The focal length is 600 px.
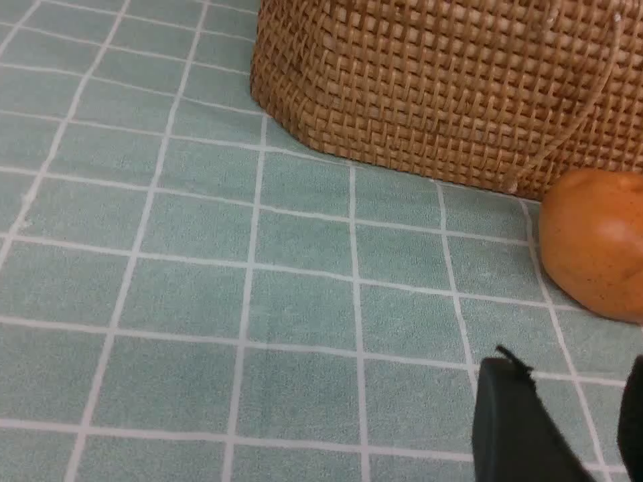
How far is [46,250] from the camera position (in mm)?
267

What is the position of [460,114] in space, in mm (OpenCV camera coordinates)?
(71, -65, 309)

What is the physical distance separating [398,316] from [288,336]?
0.055 metres

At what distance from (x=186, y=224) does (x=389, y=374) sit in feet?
0.397

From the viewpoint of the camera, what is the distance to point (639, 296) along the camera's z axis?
0.889ft

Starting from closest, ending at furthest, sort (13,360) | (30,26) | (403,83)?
(13,360)
(403,83)
(30,26)

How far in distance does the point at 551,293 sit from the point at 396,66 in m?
0.143

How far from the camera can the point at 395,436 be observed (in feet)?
0.776

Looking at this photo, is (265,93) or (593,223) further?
(265,93)

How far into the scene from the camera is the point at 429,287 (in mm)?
301

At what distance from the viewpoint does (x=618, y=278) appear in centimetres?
26.9

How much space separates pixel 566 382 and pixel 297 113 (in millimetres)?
193

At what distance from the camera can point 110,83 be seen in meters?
0.365

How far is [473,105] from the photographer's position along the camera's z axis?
30.2 centimetres

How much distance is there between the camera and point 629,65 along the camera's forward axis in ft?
0.888

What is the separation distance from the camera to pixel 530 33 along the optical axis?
268 millimetres

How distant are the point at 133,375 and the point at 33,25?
0.268m

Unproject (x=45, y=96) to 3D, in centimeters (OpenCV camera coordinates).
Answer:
(-15.4, -8.0, 34.5)

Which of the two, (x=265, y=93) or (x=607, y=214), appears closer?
(x=607, y=214)

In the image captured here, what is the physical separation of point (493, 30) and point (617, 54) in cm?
5.6

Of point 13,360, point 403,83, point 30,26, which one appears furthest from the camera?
point 30,26

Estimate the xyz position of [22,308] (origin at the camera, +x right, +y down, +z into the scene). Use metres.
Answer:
(-0.118, 0.027, 0.244)
